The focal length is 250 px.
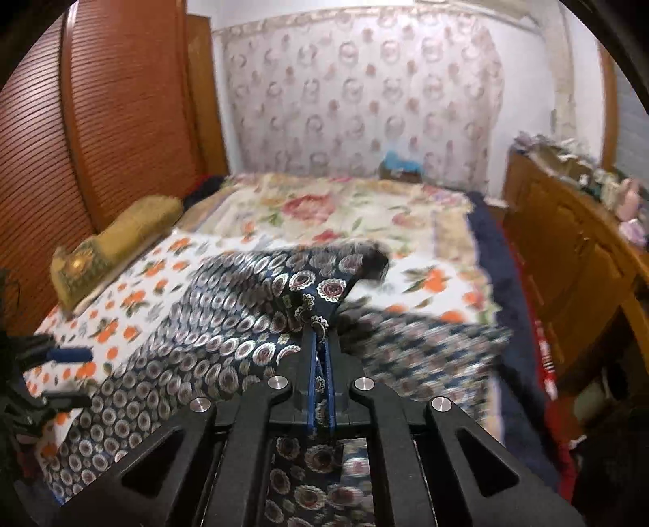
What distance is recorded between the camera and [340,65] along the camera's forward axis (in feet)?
4.668

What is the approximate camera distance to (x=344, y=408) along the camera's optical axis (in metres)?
0.068

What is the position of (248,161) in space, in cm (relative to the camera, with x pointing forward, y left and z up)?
(215.4, 65.6, 101.3)

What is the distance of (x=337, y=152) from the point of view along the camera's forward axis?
74.34 inches

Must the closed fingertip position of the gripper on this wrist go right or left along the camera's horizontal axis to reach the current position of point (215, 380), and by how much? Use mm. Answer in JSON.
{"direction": "left", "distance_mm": 76}

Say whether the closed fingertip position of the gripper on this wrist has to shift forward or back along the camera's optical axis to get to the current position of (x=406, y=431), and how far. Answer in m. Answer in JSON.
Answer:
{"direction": "back", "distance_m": 0.075}

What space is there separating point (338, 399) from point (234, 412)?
34 millimetres

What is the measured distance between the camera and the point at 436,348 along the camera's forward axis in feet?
0.585

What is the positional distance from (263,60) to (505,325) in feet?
7.605

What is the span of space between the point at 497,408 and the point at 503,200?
1.919 metres

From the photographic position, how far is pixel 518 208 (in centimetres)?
132.0

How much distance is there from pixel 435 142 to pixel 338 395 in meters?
2.017

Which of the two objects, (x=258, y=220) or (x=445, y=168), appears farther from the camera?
(x=445, y=168)

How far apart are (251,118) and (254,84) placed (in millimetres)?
326

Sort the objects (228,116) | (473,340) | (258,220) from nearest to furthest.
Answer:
1. (473,340)
2. (258,220)
3. (228,116)

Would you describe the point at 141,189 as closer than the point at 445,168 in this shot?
Yes

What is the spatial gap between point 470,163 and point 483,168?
0.123 metres

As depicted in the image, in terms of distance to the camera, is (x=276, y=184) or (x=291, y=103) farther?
(x=291, y=103)

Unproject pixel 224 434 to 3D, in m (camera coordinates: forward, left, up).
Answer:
(0.061, 0.029, -0.051)

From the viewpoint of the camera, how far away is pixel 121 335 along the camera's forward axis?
0.236 metres

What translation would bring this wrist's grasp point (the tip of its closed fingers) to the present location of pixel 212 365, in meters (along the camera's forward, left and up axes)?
(0.040, 0.081, -0.037)

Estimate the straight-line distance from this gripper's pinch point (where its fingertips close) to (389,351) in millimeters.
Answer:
83

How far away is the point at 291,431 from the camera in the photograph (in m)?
0.064

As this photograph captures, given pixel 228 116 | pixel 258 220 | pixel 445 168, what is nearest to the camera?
pixel 258 220

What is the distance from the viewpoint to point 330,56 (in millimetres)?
1389

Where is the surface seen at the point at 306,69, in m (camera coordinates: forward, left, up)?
(1.498, 0.082, 1.563)

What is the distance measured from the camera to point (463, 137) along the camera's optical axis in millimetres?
1456
